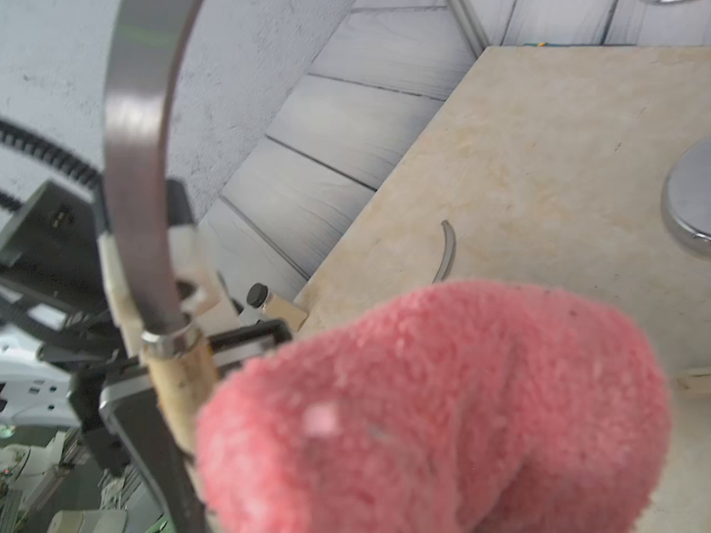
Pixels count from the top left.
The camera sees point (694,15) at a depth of 16.7 inches.
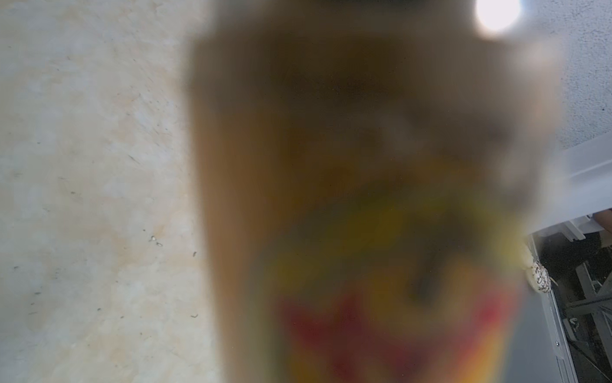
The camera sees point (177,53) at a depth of 14.8 inches.
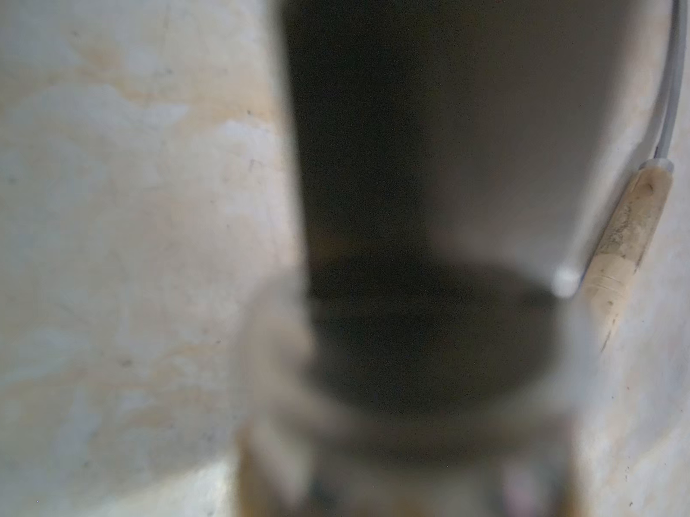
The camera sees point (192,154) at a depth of 3.4 inches.
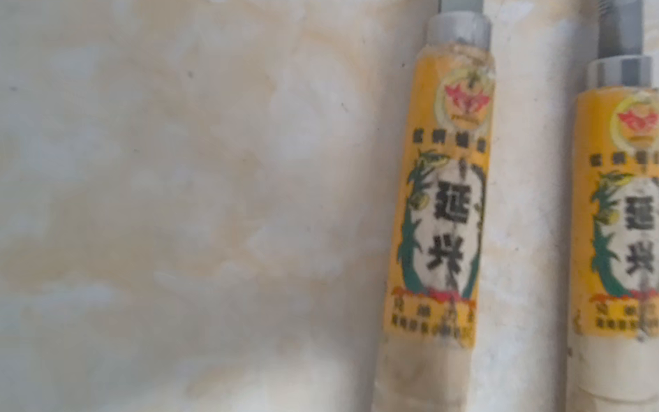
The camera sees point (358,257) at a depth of 4.7 inches.
